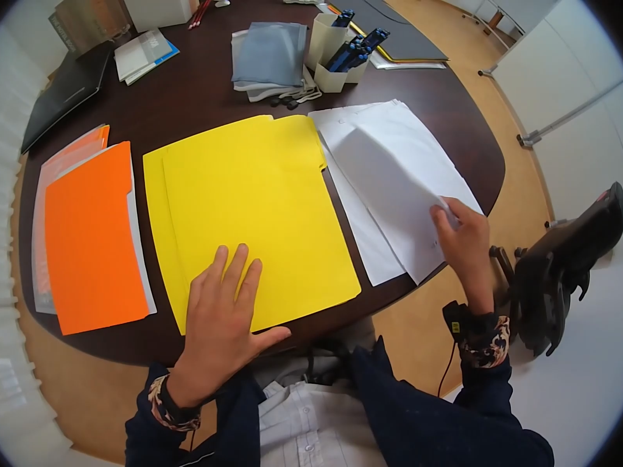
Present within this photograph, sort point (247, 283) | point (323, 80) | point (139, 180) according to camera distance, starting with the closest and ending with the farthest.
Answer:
point (247, 283) < point (139, 180) < point (323, 80)

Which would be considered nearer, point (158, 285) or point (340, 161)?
point (158, 285)

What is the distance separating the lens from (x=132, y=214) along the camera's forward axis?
0.28m

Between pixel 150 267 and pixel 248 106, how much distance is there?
0.30 metres

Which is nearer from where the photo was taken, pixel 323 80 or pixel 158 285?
pixel 158 285

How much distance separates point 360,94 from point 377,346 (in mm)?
510

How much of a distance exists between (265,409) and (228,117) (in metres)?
0.50

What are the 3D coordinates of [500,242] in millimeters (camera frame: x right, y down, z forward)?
(1347, 59, 1311)

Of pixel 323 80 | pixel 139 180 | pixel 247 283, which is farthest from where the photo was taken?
pixel 323 80

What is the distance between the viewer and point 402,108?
1.270 feet

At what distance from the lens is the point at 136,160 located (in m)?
0.30

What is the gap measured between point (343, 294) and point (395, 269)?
0.296ft

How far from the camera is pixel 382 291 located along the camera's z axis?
1.093ft

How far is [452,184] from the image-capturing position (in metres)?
0.38

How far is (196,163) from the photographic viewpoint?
0.32 metres

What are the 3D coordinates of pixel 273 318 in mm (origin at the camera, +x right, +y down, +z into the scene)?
(-49, 110, 294)

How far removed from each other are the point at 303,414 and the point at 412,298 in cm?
86.8

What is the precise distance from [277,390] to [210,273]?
10.30 inches

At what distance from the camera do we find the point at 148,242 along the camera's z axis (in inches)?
11.42

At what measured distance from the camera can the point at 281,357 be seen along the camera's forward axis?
389 millimetres

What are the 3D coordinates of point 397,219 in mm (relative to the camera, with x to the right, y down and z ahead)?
(132, -22, 353)

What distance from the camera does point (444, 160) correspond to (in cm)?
38.2
